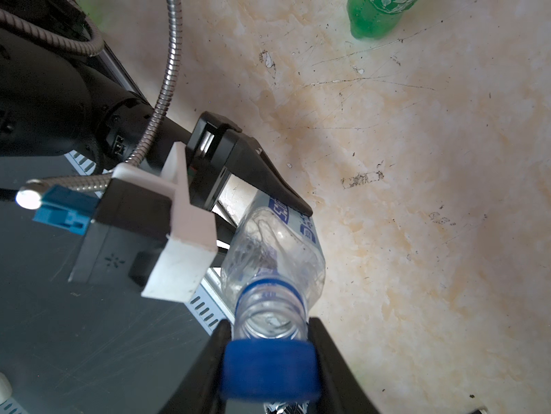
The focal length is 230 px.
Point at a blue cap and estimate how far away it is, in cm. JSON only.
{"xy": [269, 368], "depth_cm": 6.5}
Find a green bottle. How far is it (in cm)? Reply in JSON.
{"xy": [375, 16], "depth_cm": 23.7}
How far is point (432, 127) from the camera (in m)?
0.308
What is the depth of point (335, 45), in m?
0.292
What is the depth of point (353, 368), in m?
0.370
